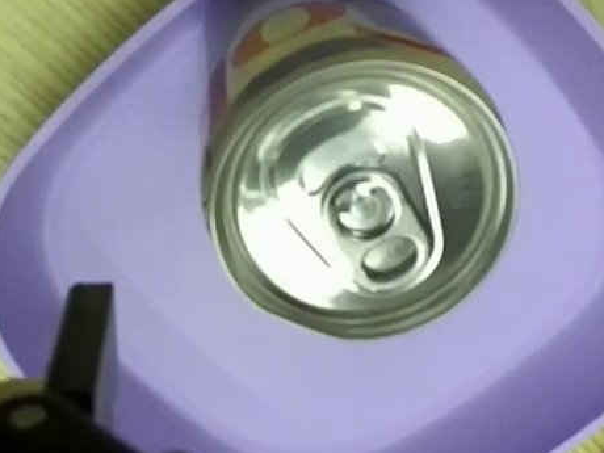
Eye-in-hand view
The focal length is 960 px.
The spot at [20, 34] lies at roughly 26.4 cm from the camera.
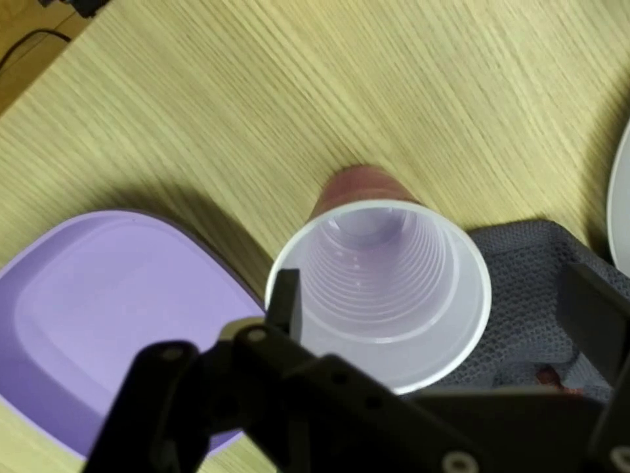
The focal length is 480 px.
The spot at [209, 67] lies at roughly 28.5 cm from the camera.
